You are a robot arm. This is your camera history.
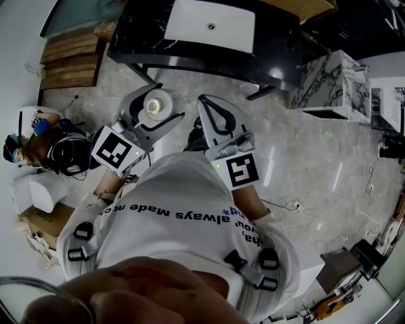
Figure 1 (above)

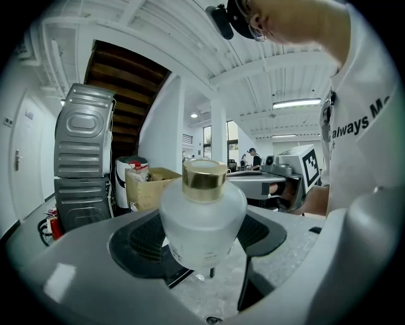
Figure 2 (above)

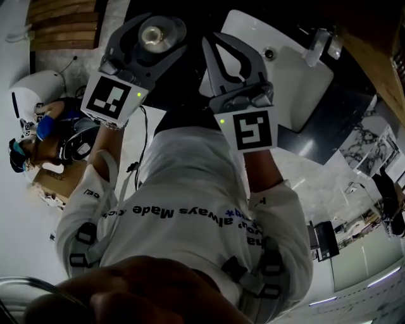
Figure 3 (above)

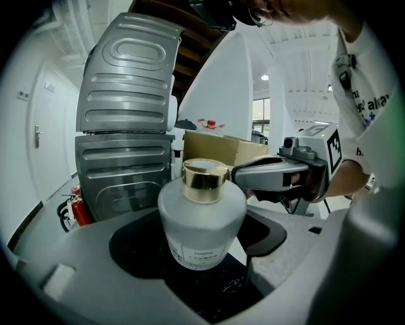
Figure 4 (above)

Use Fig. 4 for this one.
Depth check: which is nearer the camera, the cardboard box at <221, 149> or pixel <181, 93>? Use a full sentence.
Of the cardboard box at <221, 149> and pixel <181, 93>, nearest the camera position is the cardboard box at <221, 149>.
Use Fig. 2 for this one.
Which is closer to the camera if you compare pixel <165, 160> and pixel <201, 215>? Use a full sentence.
When pixel <165, 160> and pixel <201, 215> are compared by distance to the camera, the closer is pixel <201, 215>.
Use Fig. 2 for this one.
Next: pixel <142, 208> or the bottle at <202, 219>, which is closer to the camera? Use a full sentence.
Comparing pixel <142, 208> with the bottle at <202, 219>, the nearer to the camera is the bottle at <202, 219>.
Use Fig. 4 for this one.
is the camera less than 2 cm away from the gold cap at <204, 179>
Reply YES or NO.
NO
